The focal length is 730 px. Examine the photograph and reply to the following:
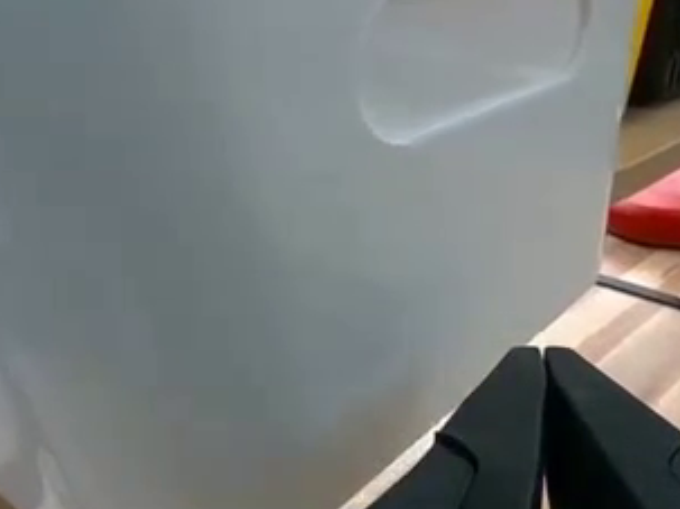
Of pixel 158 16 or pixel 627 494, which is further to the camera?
pixel 158 16

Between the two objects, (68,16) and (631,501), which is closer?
(631,501)

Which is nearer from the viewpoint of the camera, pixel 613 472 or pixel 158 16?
pixel 613 472

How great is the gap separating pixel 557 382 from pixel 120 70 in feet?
0.21

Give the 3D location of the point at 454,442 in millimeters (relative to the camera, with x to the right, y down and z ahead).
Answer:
(12, 19, 72)

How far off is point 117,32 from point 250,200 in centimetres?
2.7

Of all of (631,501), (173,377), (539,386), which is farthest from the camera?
(173,377)

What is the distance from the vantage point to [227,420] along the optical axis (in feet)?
0.37

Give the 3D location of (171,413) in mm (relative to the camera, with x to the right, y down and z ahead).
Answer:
(-24, 23, 112)

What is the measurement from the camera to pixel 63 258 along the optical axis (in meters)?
0.10

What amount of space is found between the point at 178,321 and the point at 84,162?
2.5 centimetres

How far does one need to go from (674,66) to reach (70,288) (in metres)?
0.27

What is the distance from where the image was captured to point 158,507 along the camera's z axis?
0.12 m

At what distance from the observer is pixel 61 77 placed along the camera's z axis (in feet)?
0.31

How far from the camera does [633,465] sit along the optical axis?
0.210ft

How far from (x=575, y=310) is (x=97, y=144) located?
0.39 metres

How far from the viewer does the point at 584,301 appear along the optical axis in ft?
1.46

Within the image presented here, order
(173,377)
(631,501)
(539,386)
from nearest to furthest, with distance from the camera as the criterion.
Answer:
(631,501)
(539,386)
(173,377)

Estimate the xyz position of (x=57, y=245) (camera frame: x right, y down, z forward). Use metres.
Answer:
(-0.036, -0.001, 0.104)

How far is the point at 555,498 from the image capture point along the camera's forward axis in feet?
0.28

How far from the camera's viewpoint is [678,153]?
0.802ft

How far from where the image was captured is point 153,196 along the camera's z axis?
0.327 feet

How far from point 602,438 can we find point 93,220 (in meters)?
0.07
